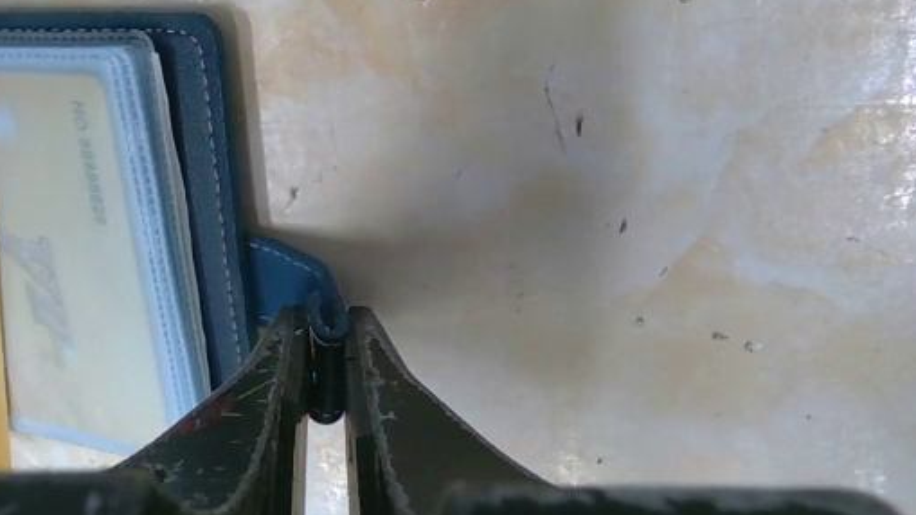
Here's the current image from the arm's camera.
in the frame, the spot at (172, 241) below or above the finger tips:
above
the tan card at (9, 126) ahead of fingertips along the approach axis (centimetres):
3
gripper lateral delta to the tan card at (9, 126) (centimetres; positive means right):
-6
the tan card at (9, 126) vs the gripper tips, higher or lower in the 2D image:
higher
